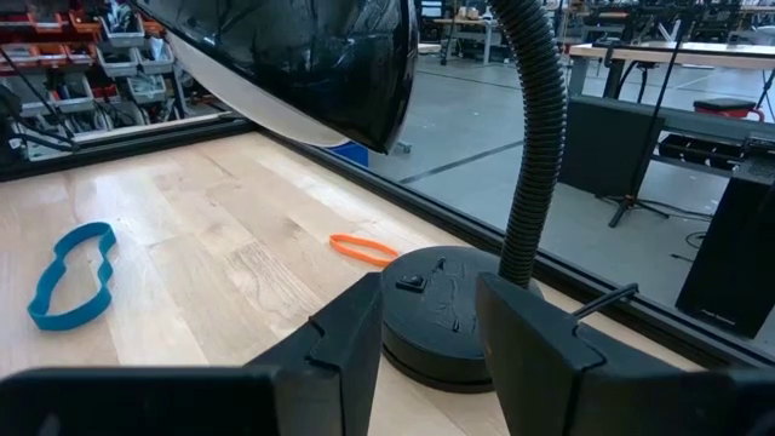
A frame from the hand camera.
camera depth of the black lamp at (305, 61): 151 millimeters
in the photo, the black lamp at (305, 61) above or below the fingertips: Above
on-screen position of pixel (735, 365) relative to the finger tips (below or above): Below
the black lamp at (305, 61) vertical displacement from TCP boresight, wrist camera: Up 60 millimeters
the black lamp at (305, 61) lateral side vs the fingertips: Left
